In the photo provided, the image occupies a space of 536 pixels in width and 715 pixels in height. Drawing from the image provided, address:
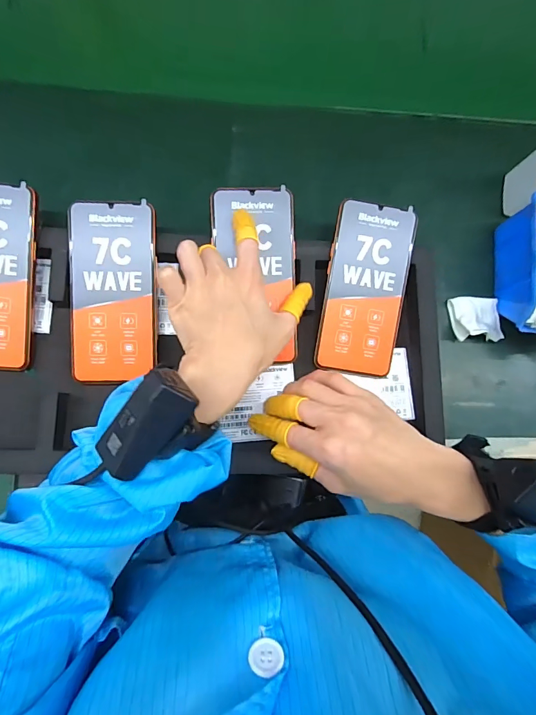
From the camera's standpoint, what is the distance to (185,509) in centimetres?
42.6

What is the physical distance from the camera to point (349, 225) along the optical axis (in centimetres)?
35.9

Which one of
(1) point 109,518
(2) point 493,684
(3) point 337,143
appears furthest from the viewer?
(3) point 337,143

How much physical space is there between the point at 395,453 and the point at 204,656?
0.170 meters

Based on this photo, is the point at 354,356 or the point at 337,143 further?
the point at 337,143

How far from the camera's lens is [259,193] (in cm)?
34.9

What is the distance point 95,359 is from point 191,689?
0.256 metres

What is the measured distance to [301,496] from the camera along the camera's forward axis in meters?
0.415

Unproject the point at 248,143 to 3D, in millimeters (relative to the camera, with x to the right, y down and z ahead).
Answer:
(-21, -227, 406)

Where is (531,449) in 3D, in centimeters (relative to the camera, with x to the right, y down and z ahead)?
(26.8, 9.4, 38.7)

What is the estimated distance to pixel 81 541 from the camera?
0.241 m

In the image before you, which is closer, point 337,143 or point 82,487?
point 82,487

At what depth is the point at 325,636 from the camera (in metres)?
0.223

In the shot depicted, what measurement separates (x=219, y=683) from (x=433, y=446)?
20.4cm

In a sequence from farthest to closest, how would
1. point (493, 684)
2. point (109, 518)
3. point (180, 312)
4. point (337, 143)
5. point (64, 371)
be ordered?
point (337, 143)
point (64, 371)
point (180, 312)
point (109, 518)
point (493, 684)

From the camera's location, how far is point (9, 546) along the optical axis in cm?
23.8

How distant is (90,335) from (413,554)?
0.320 metres

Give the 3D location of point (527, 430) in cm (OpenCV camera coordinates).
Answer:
(26.0, 7.3, 38.1)

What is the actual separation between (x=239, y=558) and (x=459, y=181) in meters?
0.436

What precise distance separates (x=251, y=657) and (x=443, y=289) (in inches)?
14.48

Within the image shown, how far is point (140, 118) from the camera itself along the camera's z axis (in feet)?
1.503

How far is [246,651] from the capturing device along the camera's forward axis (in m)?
0.213

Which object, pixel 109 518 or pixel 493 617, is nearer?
pixel 493 617
